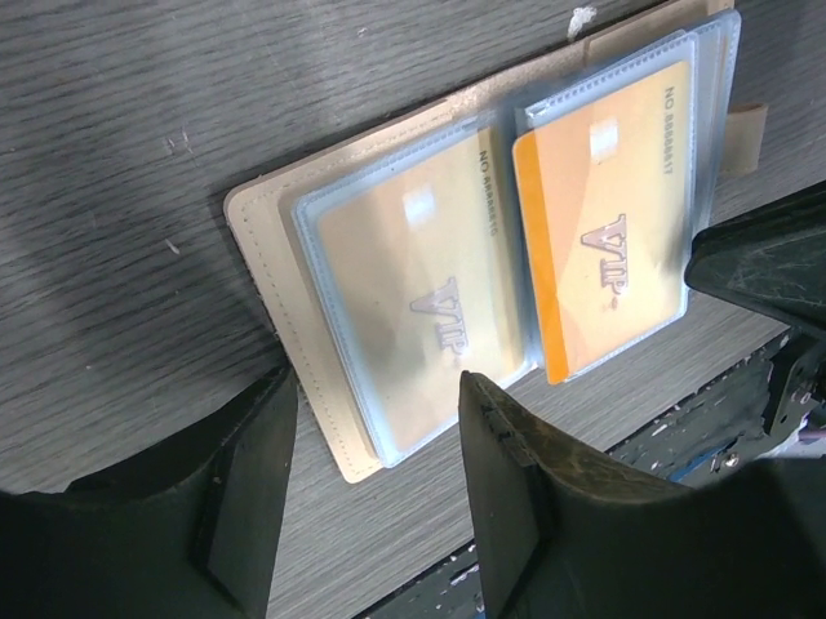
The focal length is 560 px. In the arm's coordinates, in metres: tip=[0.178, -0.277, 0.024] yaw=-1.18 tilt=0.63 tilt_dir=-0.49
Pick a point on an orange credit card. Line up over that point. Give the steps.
Orange credit card: pixel (599, 161)
Spot straight below the gripper: (360, 367)
Offset right in the image: about 0.067 m
Offset up in the image: about 0.051 m
Image right, in the arm's axes = (cos(yaw), sin(yaw)) = (cos(-1.18), sin(-1.18)) = (0.381, -0.925)
Image up, in the arm's axes = (-sin(yaw), cos(yaw)) = (0.925, 0.381)
Move = offset right * image right + offset up * image up = 0.067 * (0.381, -0.925) + 0.051 * (0.925, 0.381) = (0.073, -0.043) m
Goal = tip + move = (0.178, -0.277) + (0.073, -0.043) = (0.251, -0.320) m
Distance to move = sqrt(0.073^2 + (-0.043)^2) = 0.085 m
Lined up already (within 0.02 m)? 0.085 >= 0.02, so no
